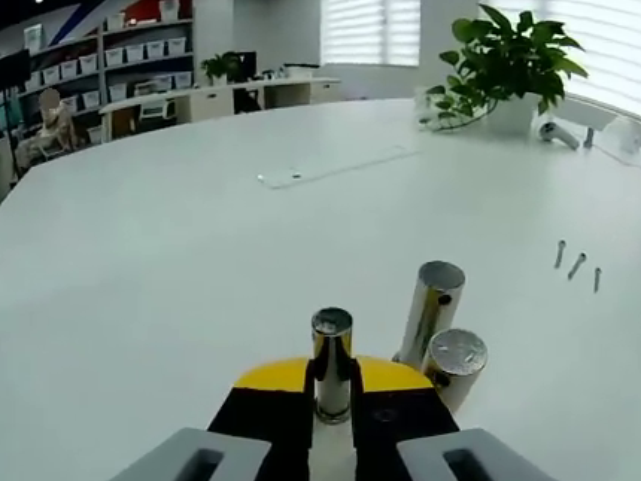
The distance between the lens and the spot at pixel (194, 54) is 4.1 m.
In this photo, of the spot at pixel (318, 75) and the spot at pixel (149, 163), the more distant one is the spot at pixel (318, 75).
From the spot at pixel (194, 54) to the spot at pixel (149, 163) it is 4.9 m.
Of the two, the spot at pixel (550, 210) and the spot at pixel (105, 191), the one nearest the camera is the spot at pixel (550, 210).
